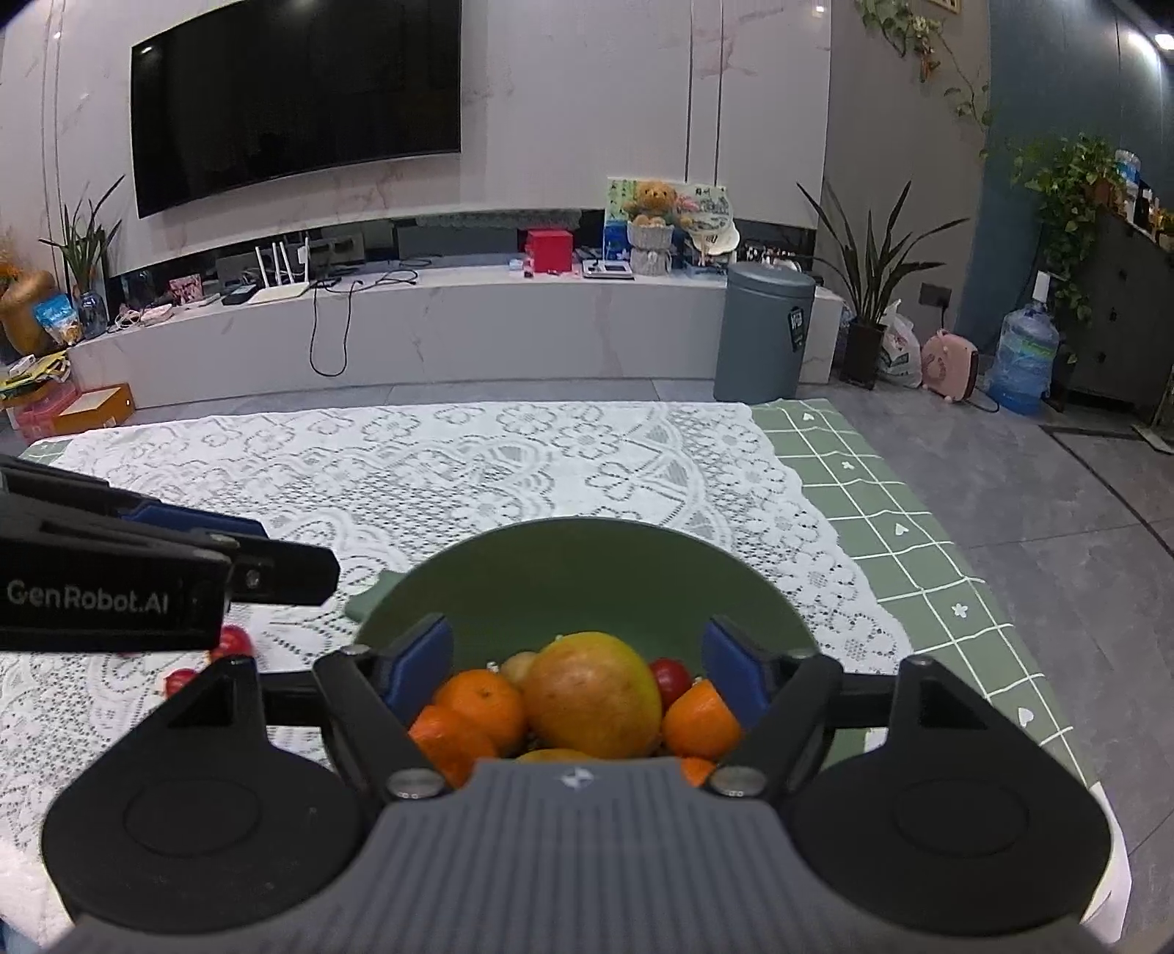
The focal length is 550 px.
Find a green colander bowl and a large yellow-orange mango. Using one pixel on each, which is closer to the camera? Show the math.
Green colander bowl: pixel (602, 573), depth ≈ 28.7 cm
Large yellow-orange mango: pixel (595, 694), depth ≈ 22.3 cm
Compare the depths: 22.3 < 28.7
Closer: large yellow-orange mango
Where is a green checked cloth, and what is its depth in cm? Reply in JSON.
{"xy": [918, 529], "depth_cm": 40.4}
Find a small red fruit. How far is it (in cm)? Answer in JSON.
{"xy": [668, 679], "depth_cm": 26.2}
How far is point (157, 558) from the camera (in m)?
0.077
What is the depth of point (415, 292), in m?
1.450
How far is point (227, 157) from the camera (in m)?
1.245
